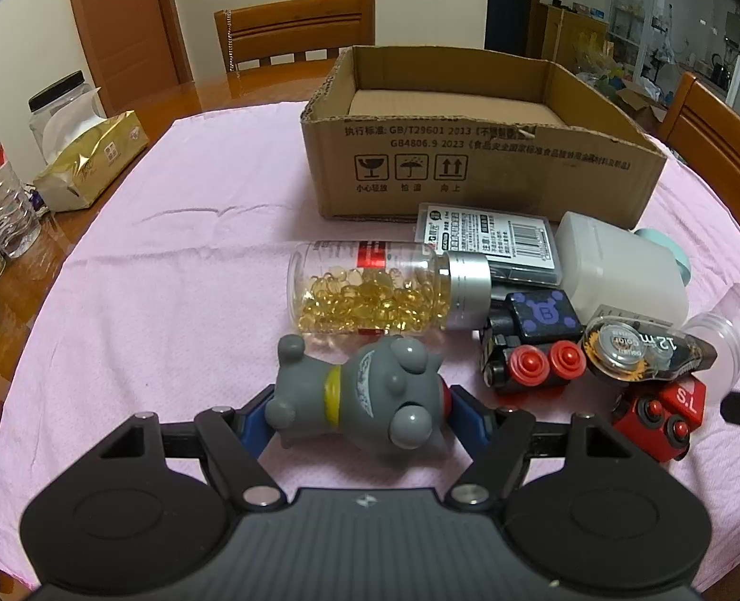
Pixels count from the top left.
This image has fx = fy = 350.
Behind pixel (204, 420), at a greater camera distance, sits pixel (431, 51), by 9 inches.
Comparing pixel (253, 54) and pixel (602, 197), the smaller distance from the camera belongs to pixel (602, 197).
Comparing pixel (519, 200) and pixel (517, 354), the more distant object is pixel (519, 200).
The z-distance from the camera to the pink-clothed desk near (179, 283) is 8 inches.
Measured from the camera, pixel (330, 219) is 9 inches away.
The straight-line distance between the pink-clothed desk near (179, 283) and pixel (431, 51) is 14 inches.
